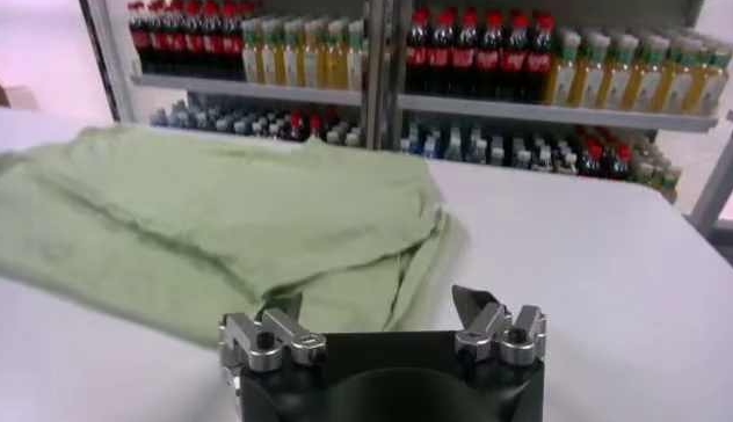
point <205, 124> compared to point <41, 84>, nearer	point <205, 124>
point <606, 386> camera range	24 centimetres
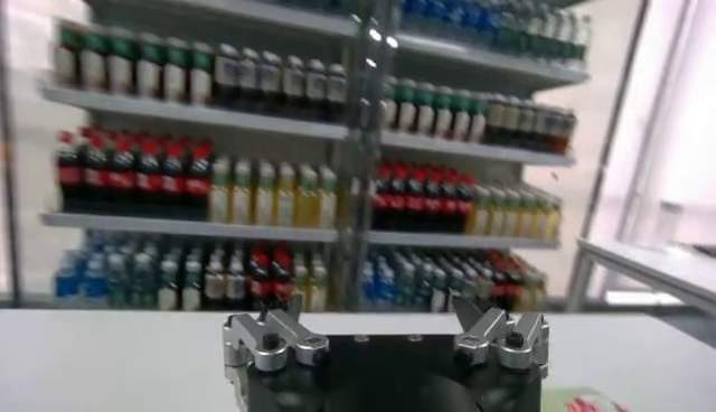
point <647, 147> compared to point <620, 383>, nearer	point <620, 383>
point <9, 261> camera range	100 centimetres
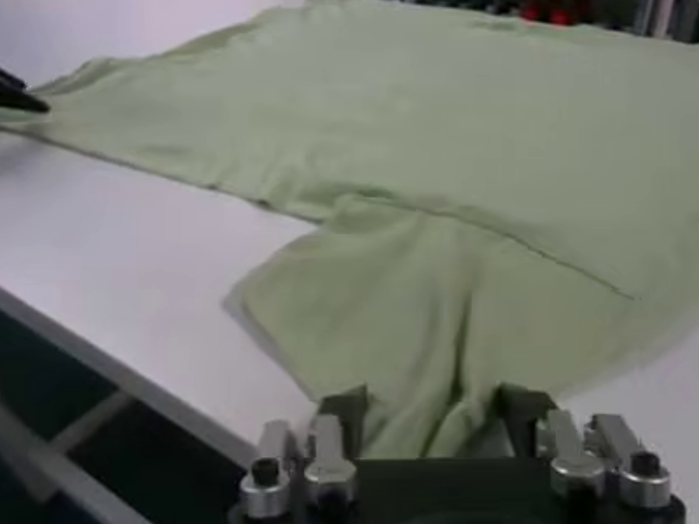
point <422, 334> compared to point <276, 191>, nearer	point <422, 334>
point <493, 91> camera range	46 centimetres
